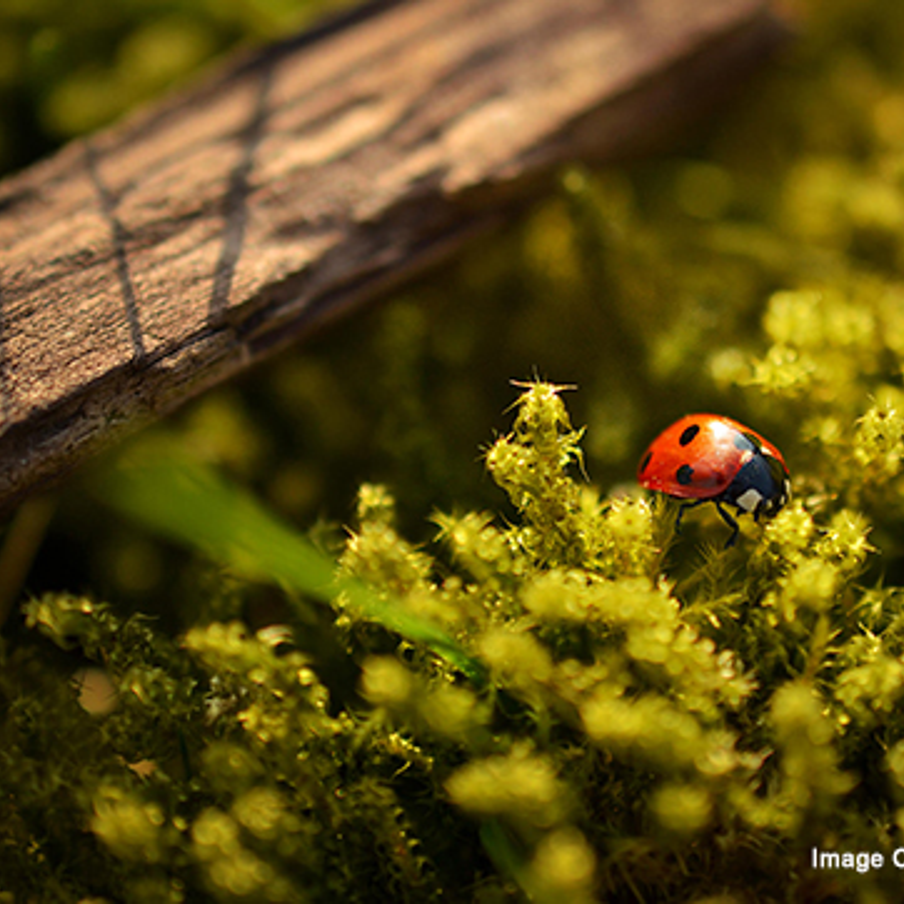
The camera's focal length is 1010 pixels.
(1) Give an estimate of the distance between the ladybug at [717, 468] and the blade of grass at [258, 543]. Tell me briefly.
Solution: About 0.02 metres apart.
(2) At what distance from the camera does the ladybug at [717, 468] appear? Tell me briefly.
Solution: Roughly 0.05 metres from the viewpoint.
